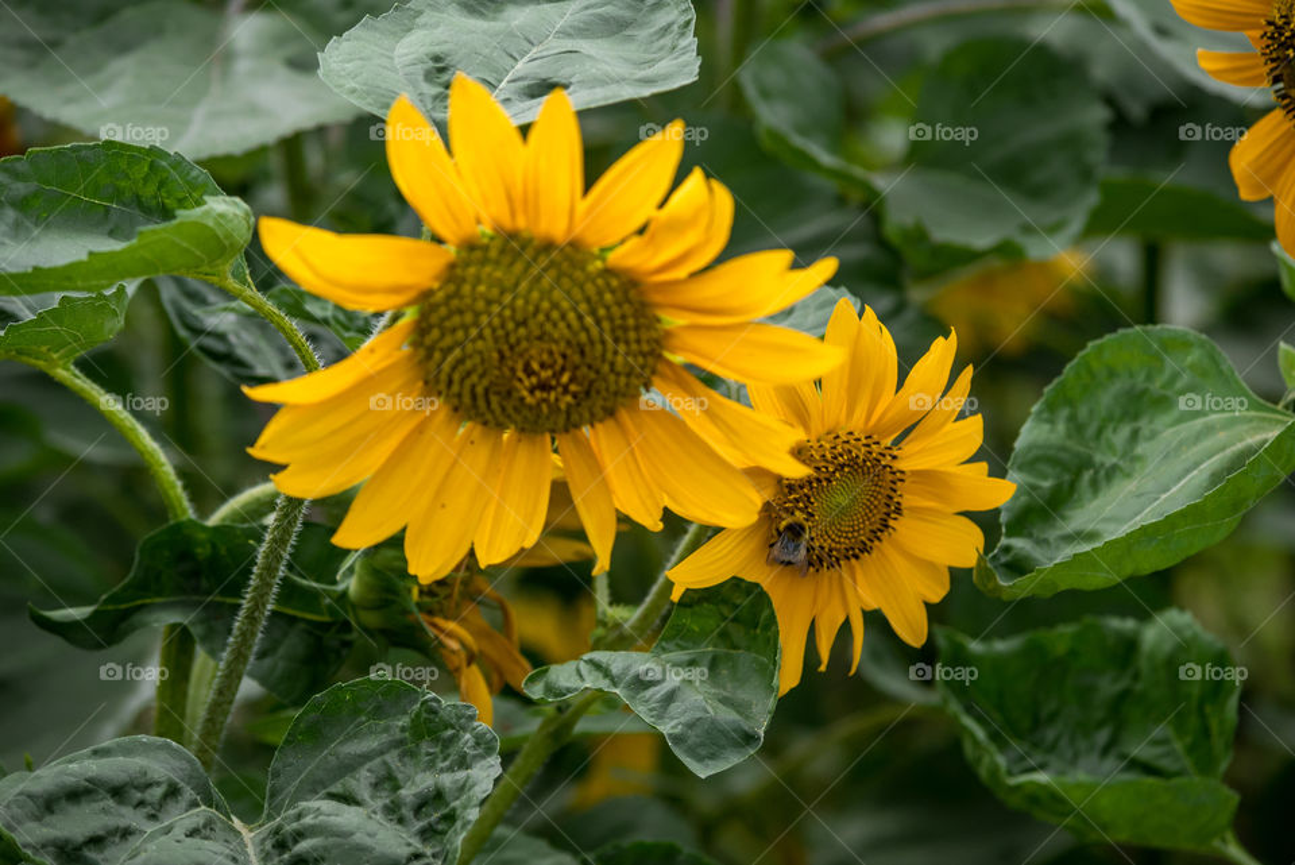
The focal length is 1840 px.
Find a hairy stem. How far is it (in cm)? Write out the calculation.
Pixel: (247, 625)
Edges: (198, 760), (296, 498)
Size in pixels = sqrt((296 - 198)**2 + (760 - 498)**2) = 280 px
Actual size ~ 8.1 cm
Distance = focal length * actual size / size in pixels = 1840 * 8.1 / 280 = 53.2 cm
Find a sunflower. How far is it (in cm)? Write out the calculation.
Pixel: (534, 342)
Edges: (251, 394), (834, 269)
Size in pixels = sqrt((834 - 251)**2 + (394 - 269)**2) = 596 px
Actual size ~ 16.0 cm
Distance = focal length * actual size / size in pixels = 1840 * 16.0 / 596 = 49.4 cm
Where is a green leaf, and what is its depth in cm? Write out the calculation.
Pixel: (213, 601)
Edges: (33, 609), (346, 614)
Size in pixels = sqrt((346 - 33)**2 + (614 - 609)**2) = 313 px
Actual size ~ 9.9 cm
Distance = focal length * actual size / size in pixels = 1840 * 9.9 / 313 = 58.2 cm
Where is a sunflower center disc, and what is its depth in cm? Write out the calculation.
Pixel: (534, 338)
Edges: (418, 321), (658, 351)
Size in pixels = sqrt((658 - 418)**2 + (351 - 321)**2) = 242 px
Actual size ~ 6.5 cm
Distance = focal length * actual size / size in pixels = 1840 * 6.5 / 242 = 49.4 cm
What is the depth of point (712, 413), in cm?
51.2
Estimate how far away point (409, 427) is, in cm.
50.4
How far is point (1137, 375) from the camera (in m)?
0.61
